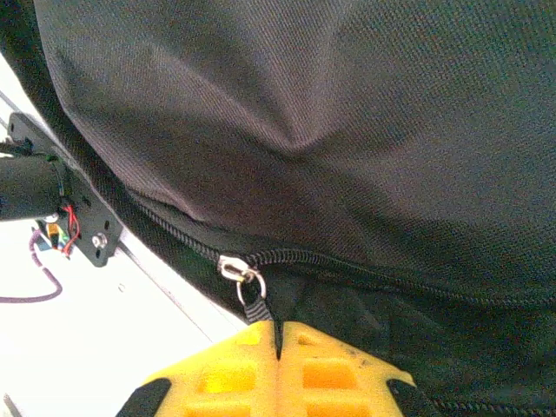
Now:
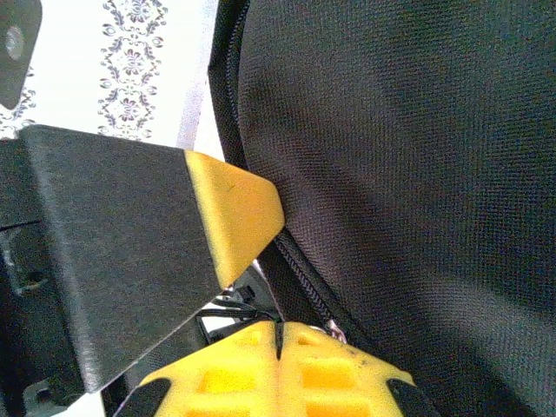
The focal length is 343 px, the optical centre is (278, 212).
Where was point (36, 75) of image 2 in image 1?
out of view
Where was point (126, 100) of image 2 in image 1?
out of view
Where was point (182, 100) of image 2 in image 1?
out of view
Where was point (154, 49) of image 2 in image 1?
out of view
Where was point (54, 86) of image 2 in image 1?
out of view
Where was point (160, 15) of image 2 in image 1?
out of view
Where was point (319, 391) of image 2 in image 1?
on the gripper
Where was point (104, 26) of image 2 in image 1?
out of view
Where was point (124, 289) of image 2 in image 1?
out of view
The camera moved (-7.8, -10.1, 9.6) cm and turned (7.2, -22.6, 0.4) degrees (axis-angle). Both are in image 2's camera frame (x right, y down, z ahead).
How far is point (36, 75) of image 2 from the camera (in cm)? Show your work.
Same point in image 1: out of view, so can't triangulate
Depth by eye ≈ 36.7 cm
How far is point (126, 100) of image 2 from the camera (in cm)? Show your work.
Same point in image 1: out of view, so can't triangulate
Depth by eye ≈ 43.1 cm
